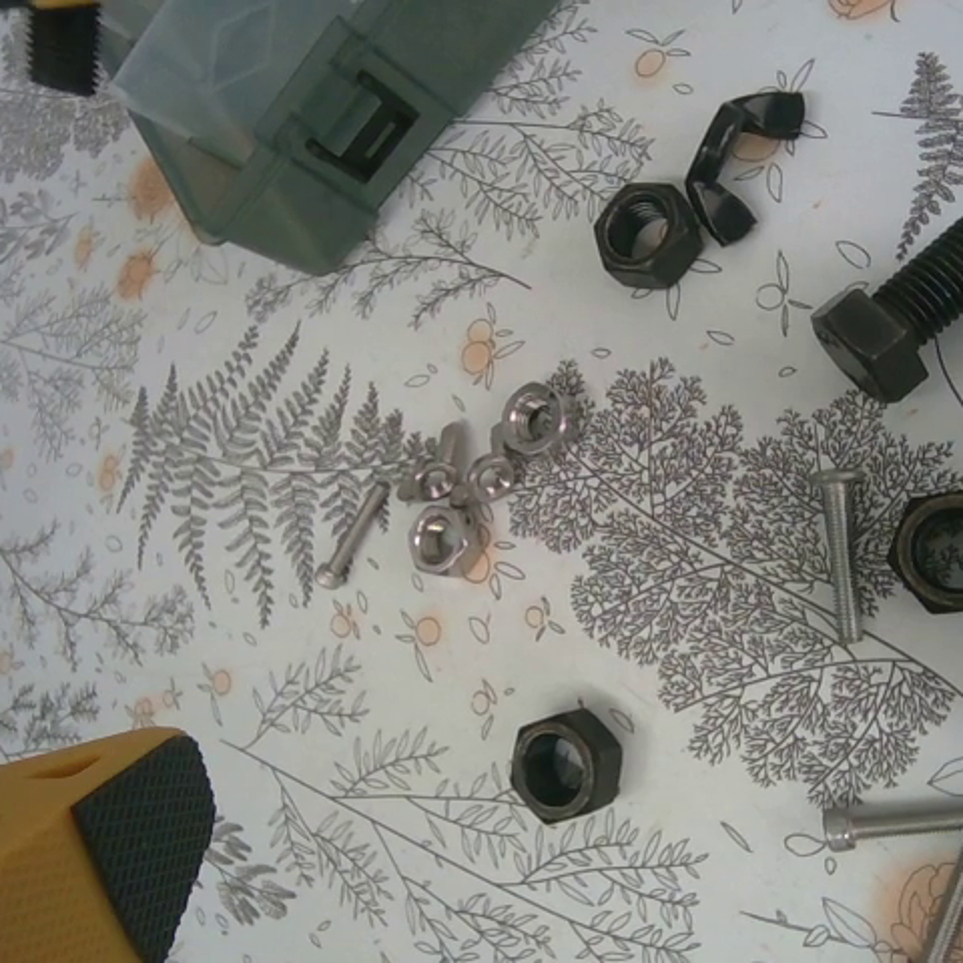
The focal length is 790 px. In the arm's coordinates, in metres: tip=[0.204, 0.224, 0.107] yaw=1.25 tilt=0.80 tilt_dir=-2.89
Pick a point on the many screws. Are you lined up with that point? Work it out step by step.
Many screws: at (921, 299)
Going straight down, the gripper lands at: (803, 702)
Gap right in the picture ≈ 0.033 m
Gap up in the picture ≈ 0.081 m
Picture right, in the arm's axes = (cos(yaw), sin(yaw)) = (cos(1.25), sin(1.25)) = (0.315, 0.949)
Picture up, in the arm's axes = (-sin(yaw), cos(yaw)) = (-0.949, 0.315)
Move = gap right × picture right + gap up × picture up = 0.033 × (0.315, 0.949) + 0.081 × (-0.949, 0.315) = (-0.066, 0.057) m
Target = tip + move = (0.204, 0.224) + (-0.066, 0.057) = (0.138, 0.281) m
Length of the move = √((-0.066)² + 0.057²) = 0.087 m
Lined up (within 0.02 m)? 0.087 ≥ 0.02, so no
